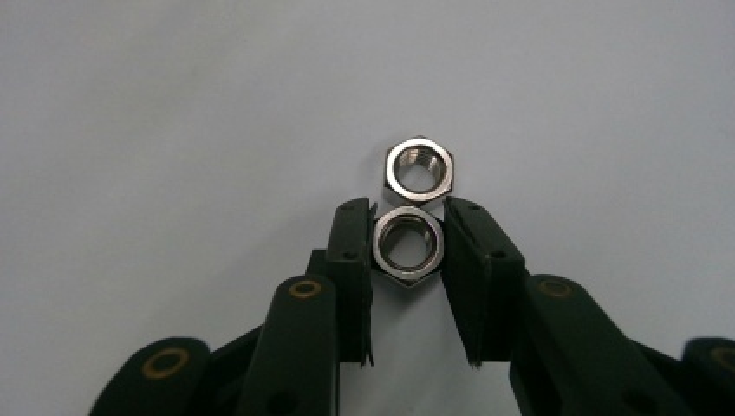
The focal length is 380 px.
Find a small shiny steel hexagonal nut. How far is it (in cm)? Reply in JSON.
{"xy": [420, 151], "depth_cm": 11.9}
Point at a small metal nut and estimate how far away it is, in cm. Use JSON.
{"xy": [406, 217], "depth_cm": 9.7}
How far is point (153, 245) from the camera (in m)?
0.117
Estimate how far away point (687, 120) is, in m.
0.131
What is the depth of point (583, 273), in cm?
11.6
